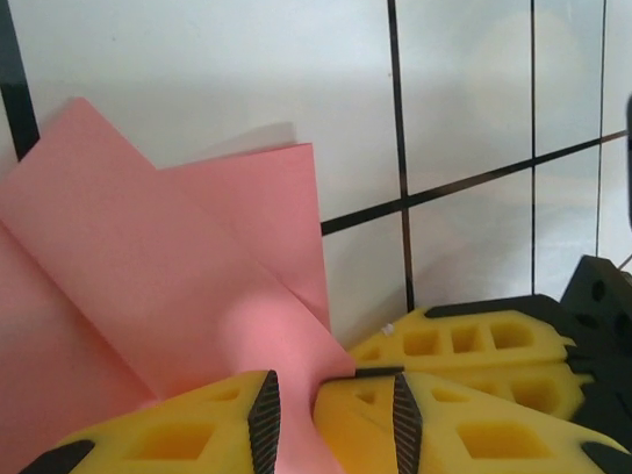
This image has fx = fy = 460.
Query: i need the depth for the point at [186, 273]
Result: The depth is 3.9 in.
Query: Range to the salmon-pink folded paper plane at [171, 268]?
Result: It's 3.8 in away.
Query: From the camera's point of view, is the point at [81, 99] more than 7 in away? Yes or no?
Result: no
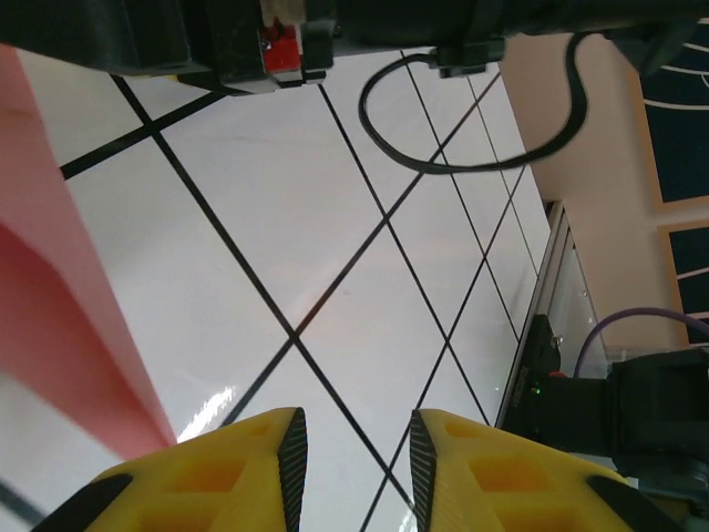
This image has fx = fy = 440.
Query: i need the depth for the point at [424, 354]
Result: The depth is 10.9 in.
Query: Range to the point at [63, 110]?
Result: It's 5.2 in away.
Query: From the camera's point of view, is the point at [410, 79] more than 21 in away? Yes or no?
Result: no
